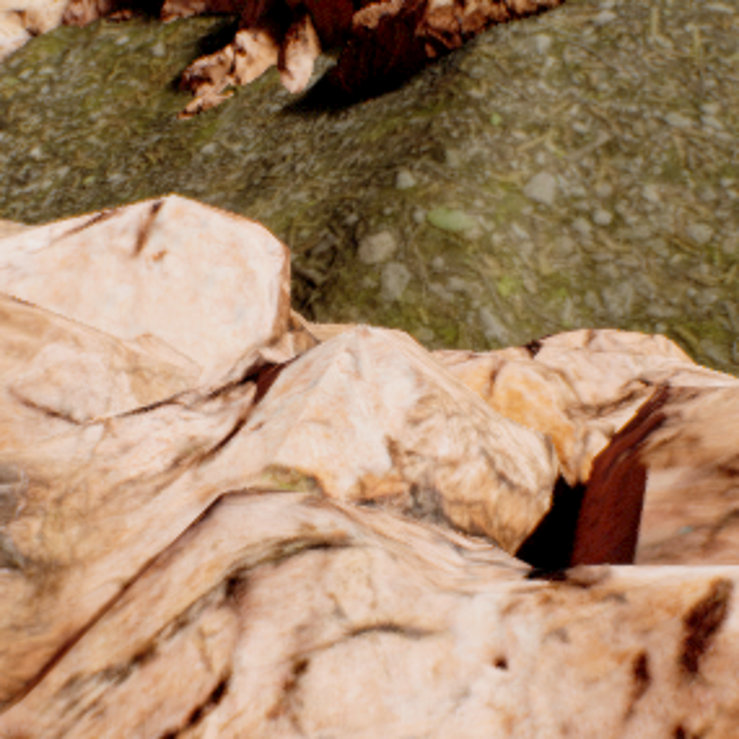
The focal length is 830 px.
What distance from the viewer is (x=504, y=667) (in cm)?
603

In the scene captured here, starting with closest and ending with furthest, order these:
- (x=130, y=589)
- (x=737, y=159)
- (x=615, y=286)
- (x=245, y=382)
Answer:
1. (x=130, y=589)
2. (x=245, y=382)
3. (x=615, y=286)
4. (x=737, y=159)

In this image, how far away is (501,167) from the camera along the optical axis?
1161 inches

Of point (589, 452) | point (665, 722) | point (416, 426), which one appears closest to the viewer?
point (665, 722)

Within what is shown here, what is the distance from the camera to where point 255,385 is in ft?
36.3

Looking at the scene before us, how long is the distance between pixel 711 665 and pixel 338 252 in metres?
23.0

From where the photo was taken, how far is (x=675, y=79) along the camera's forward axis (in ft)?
106

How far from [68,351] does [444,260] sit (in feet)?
57.7

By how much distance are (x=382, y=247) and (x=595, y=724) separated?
22.4 metres

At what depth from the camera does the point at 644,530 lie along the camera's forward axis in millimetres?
8716

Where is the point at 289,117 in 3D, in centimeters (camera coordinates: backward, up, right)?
(-3843, 1168, -381)

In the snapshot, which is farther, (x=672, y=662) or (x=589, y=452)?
(x=589, y=452)

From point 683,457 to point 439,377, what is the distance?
3.18m

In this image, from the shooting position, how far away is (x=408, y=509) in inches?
370

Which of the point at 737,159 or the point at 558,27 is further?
the point at 558,27

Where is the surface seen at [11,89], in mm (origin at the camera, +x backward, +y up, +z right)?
(-49926, 17224, -22061)

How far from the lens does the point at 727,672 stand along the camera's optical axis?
18.2 ft

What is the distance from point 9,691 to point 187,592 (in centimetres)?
174

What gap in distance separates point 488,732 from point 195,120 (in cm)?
4060

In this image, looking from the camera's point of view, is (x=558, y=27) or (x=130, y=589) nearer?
(x=130, y=589)

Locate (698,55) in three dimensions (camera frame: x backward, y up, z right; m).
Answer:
(-33.09, 12.19, 12.69)

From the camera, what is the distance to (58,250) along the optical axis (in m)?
13.0

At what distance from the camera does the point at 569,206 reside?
28355 millimetres
